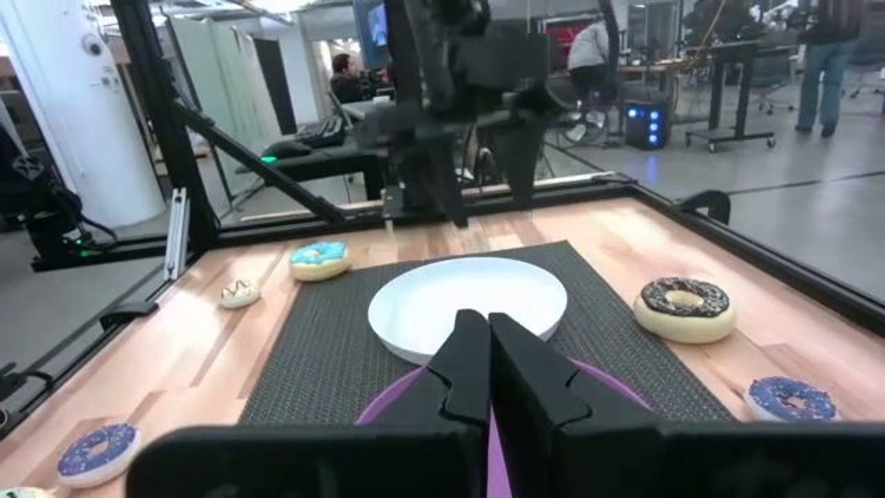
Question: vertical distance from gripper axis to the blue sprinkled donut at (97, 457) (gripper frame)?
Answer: 7.4 inches down

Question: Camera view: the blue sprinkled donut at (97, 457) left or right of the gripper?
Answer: Left

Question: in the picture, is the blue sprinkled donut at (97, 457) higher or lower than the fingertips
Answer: Lower

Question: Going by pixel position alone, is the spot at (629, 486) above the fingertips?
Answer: No

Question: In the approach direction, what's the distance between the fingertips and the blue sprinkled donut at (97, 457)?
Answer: About 5.7 inches

